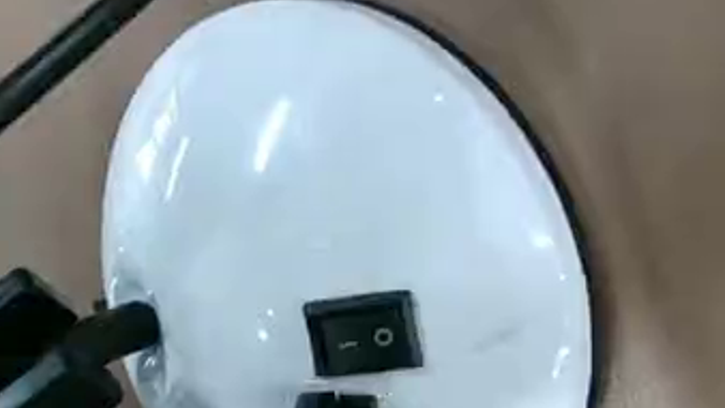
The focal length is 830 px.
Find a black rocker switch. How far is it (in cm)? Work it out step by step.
Position in the image: (359, 331)
Edge pixels: (358, 297), (368, 371)
Size in the image = sqrt((368 - 358)^2 + (371 - 297)^2) = 75 px
True size: about 1.5 cm
Depth = focal length * true size / size in the image = 830 * 1.5 / 75 = 16.6 cm
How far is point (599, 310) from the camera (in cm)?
16.3
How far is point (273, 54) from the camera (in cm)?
18.7
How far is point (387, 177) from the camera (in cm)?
17.2
